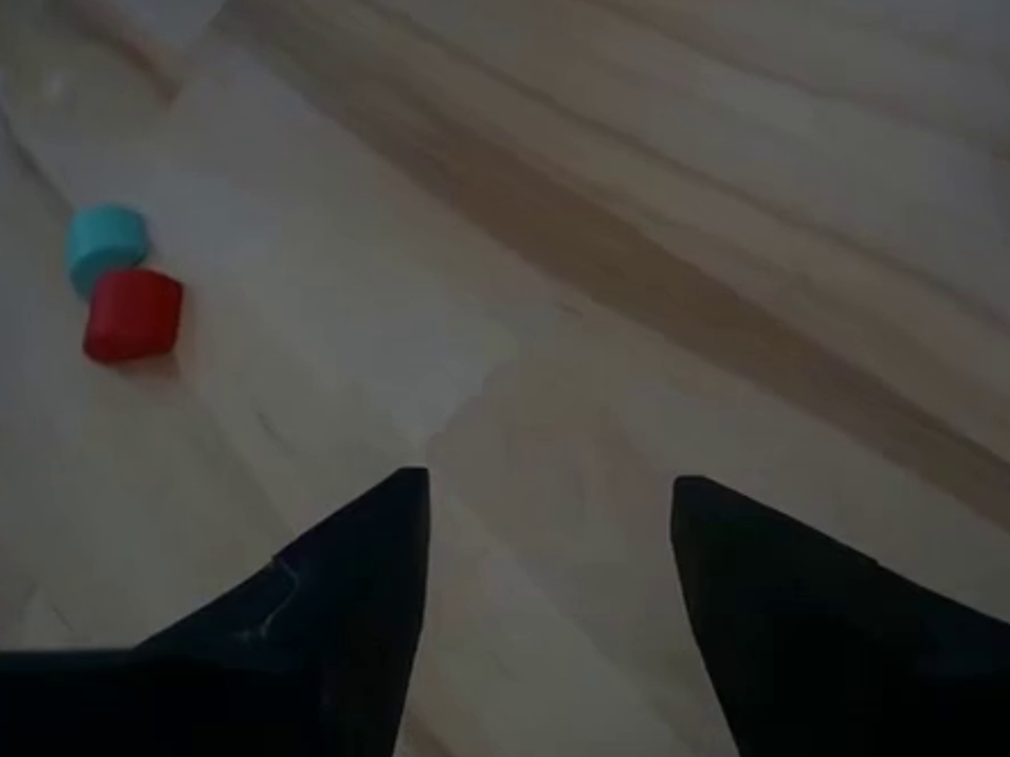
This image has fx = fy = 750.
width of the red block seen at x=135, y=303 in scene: 1.3 in
